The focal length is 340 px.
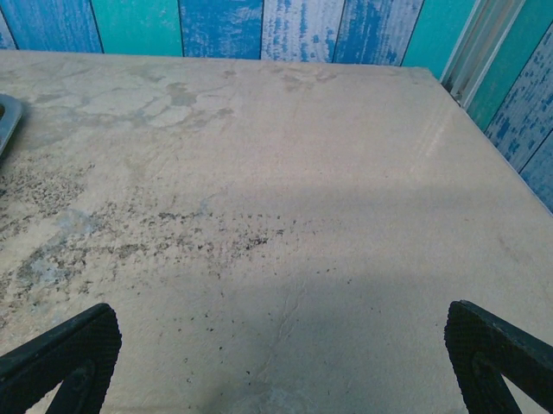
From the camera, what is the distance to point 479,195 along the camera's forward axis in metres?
0.28

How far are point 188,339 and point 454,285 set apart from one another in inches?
6.62

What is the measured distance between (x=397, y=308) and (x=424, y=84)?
31.3 cm

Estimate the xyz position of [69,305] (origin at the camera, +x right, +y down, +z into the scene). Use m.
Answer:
(-0.115, 0.056, 0.187)

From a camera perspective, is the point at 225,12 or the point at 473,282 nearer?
the point at 473,282

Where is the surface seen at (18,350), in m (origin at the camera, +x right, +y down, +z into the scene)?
(-0.054, 0.031, 0.070)

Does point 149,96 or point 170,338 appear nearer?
point 170,338

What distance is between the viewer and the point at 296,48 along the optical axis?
1.396 feet

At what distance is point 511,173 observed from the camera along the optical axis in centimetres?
30.5

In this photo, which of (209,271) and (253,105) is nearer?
(209,271)

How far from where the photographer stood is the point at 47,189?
24.3 cm

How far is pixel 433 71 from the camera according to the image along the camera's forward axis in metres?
0.46

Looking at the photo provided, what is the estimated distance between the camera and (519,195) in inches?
11.25

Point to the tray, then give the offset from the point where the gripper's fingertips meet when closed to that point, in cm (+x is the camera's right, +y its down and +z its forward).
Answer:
[4, 116], offset (-22.9, -10.7, 18.5)

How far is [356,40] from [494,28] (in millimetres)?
161

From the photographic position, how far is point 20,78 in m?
0.34

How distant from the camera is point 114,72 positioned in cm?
36.3

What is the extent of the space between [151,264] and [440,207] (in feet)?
0.71
